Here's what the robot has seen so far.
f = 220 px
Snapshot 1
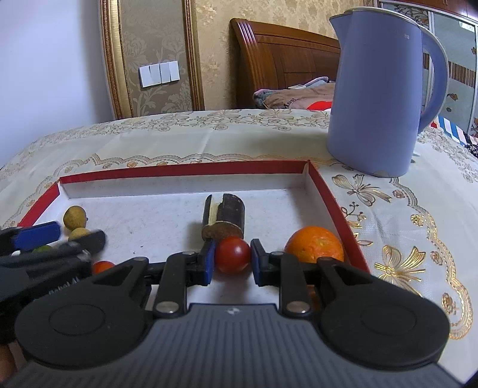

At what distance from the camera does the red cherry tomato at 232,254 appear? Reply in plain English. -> Maybe 13.2 cm.
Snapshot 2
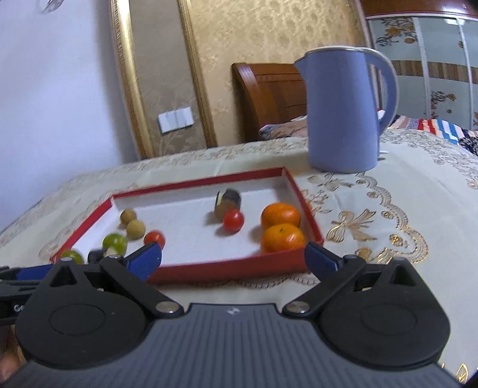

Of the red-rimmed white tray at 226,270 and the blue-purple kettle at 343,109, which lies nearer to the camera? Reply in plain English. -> Closer: the red-rimmed white tray
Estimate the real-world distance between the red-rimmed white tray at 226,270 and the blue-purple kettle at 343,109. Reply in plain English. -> 32.4 cm
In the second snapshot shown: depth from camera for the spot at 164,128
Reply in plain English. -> Roughly 100.6 cm.
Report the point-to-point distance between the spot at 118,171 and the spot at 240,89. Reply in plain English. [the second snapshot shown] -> About 89.6 cm, straight-line.
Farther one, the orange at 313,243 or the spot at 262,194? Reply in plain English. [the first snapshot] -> the spot at 262,194
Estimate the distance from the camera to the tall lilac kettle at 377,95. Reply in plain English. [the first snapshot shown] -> It's about 22.2 cm away.
